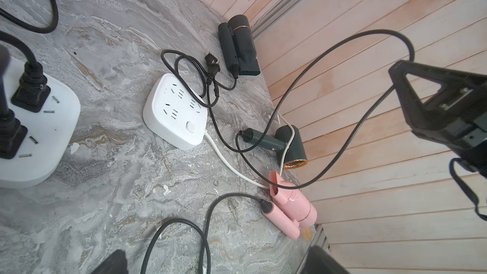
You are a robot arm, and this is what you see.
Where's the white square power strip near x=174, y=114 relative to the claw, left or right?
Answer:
left
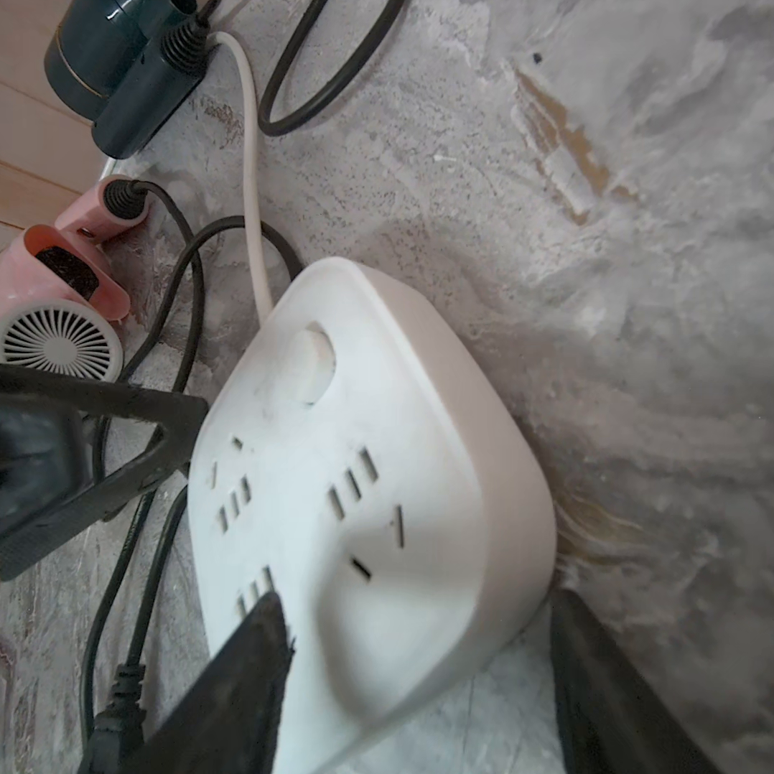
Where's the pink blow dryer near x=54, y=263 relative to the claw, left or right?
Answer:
left
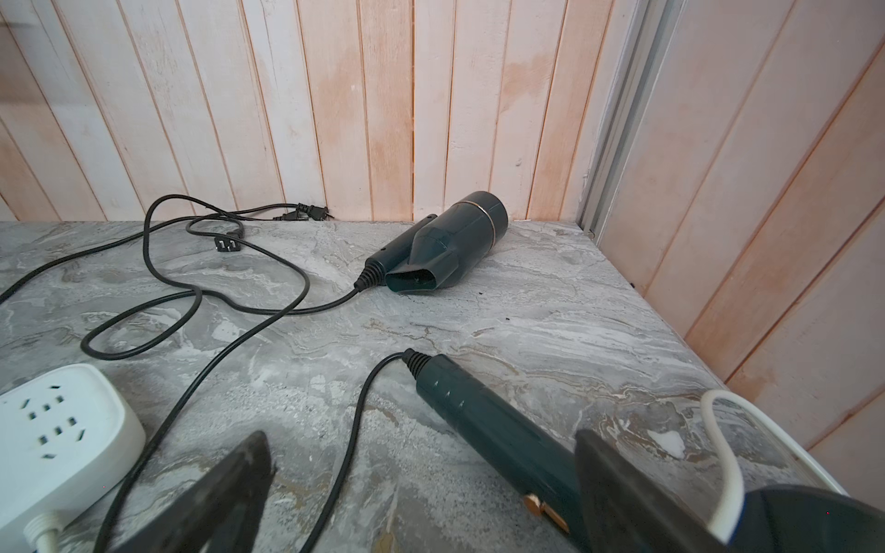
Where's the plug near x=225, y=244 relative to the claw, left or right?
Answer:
left
